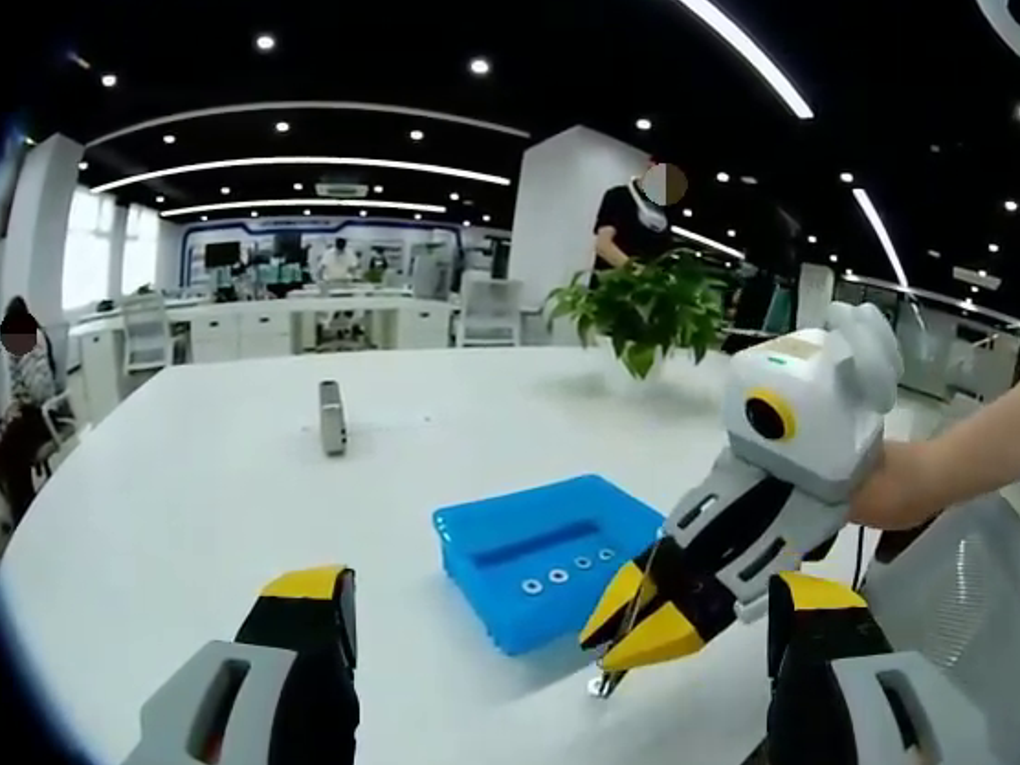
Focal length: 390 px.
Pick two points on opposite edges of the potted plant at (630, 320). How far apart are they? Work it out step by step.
Actual size ≈ 31.3 cm
Opposite edges: (578, 332), (720, 302)
Size in pixels = √((720 - 578)² + (332 - 302)²) = 145 px
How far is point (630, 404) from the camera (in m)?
0.80
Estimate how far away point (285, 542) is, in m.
0.26
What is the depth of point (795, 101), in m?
1.65
